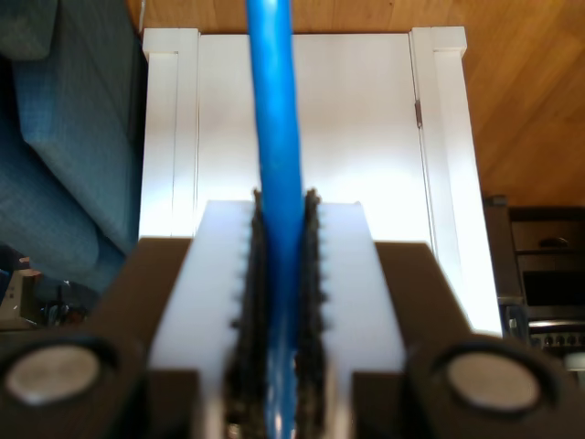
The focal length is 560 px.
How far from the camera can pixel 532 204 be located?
348.5cm

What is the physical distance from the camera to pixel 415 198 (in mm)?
1745

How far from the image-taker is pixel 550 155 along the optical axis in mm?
2849

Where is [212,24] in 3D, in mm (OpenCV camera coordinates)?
(-297, -662, 1920)

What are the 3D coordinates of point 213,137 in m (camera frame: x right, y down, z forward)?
(-0.284, -0.265, 1.848)

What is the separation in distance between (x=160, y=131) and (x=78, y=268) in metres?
0.533

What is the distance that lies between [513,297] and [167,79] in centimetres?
246.5

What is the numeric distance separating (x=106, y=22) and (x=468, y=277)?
126.0cm

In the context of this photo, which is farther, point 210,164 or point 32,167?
point 210,164

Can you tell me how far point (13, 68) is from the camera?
1.112 meters

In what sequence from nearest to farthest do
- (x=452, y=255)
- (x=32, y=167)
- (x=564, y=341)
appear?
(x=32, y=167)
(x=452, y=255)
(x=564, y=341)

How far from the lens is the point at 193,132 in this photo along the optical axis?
184.8 cm

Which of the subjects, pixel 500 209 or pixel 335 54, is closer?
pixel 335 54

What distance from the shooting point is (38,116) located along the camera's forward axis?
108.2 cm

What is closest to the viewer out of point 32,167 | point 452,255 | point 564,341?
point 32,167

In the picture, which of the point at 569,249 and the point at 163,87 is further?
the point at 569,249

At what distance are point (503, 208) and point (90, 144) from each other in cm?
289.9

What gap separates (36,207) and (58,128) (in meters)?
0.197

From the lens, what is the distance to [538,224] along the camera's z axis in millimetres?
3616

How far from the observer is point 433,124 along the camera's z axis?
1.836 metres

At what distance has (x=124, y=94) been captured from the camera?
1678mm

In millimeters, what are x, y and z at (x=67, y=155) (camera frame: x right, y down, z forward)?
(-487, -131, 1177)

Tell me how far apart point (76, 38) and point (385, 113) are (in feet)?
3.206
